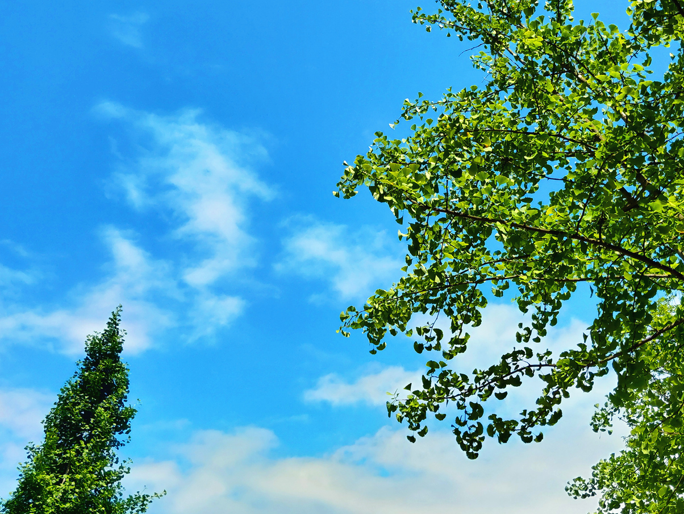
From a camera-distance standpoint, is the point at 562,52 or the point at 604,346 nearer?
the point at 604,346

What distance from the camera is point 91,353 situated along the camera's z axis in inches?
979

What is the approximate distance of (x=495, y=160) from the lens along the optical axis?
546 cm

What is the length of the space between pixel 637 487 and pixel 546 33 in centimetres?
725

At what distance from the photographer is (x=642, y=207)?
443cm

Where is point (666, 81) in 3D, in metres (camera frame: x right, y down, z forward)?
(3.40, -1.84, 5.61)

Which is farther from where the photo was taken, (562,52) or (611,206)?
(562,52)

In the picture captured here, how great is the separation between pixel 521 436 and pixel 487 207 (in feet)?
7.13

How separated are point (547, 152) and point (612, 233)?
4.17 feet

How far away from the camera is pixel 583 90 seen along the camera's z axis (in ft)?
18.9

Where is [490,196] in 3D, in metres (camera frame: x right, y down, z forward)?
(1.43, -0.59, 5.36)

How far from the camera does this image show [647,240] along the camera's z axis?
5068 millimetres

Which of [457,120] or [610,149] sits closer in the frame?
[610,149]

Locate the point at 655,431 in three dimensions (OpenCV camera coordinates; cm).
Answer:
(355, 195, 638)

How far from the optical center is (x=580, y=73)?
613 centimetres

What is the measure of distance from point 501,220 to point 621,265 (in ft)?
4.04

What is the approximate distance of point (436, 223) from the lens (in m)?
5.35

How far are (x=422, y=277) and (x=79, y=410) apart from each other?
832 inches

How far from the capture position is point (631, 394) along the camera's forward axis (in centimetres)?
515

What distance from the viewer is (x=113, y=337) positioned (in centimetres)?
2506

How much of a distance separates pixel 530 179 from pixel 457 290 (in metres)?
1.37
